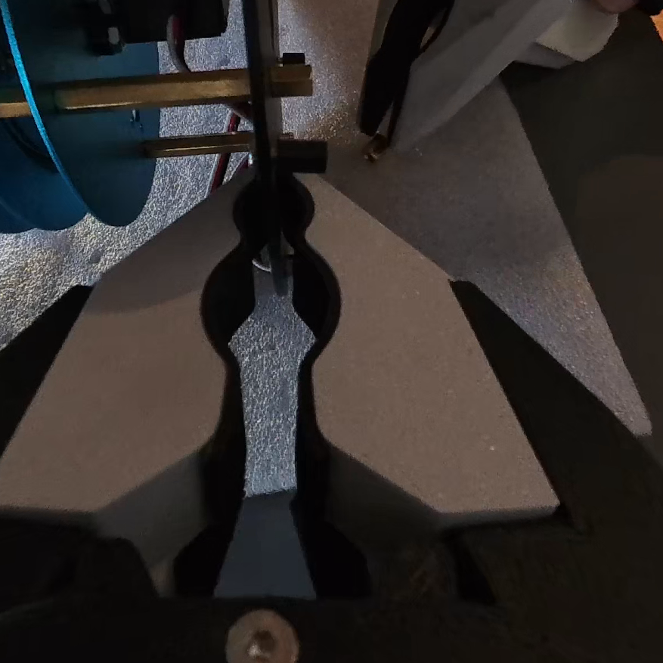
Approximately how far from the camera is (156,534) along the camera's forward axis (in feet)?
0.239

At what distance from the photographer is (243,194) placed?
11.5cm

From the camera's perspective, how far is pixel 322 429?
2.99 inches

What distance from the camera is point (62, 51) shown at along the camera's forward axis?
10.1 cm

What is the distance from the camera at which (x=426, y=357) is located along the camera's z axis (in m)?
0.086

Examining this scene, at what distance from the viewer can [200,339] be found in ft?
0.281

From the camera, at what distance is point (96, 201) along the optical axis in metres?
0.120

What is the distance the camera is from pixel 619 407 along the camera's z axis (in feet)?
0.467
